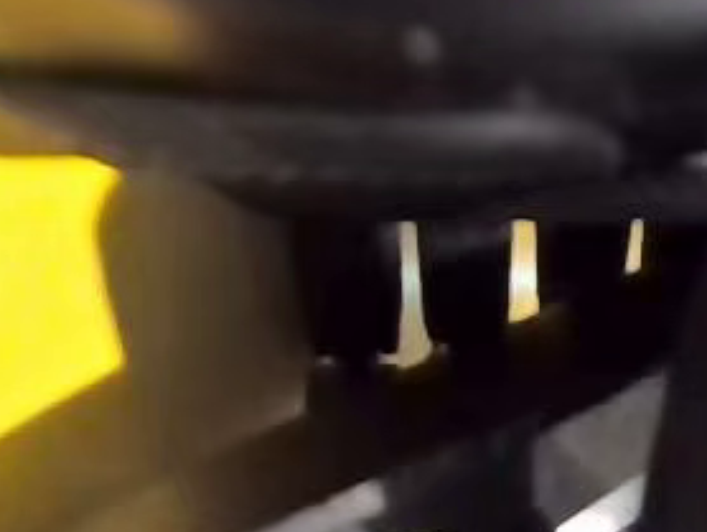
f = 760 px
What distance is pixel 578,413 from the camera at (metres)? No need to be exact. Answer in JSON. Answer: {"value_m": 0.09}
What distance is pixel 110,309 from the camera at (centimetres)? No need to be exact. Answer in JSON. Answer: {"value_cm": 10}
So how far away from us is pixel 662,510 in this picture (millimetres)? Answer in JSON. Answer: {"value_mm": 66}
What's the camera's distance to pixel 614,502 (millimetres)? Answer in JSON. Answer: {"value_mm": 91}
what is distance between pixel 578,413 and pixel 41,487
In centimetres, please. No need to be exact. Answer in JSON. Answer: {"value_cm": 6}
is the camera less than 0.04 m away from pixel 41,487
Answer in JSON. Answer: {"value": false}
